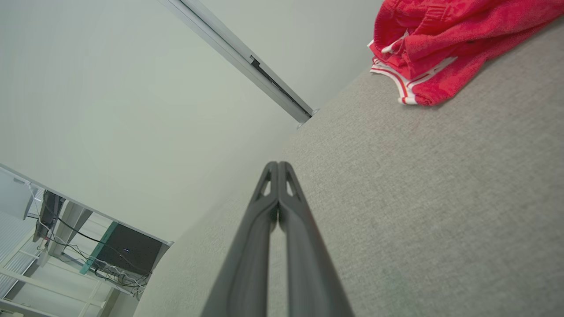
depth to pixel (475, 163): 152 millimetres.
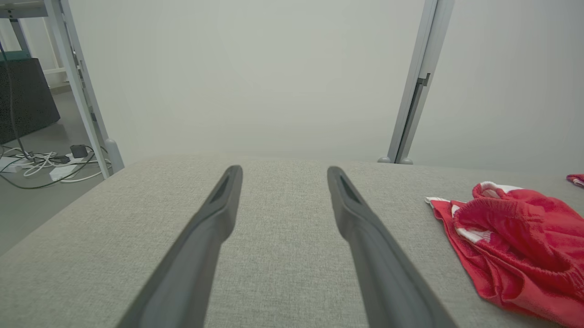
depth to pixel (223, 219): 76 millimetres.
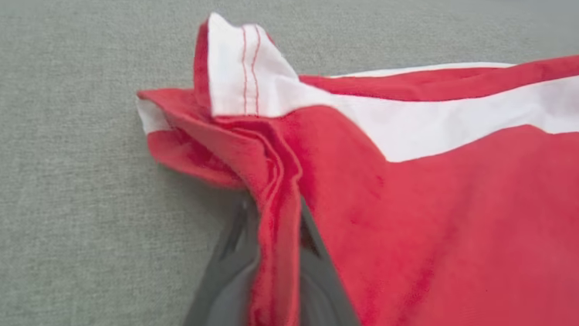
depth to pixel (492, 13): 345 millimetres.
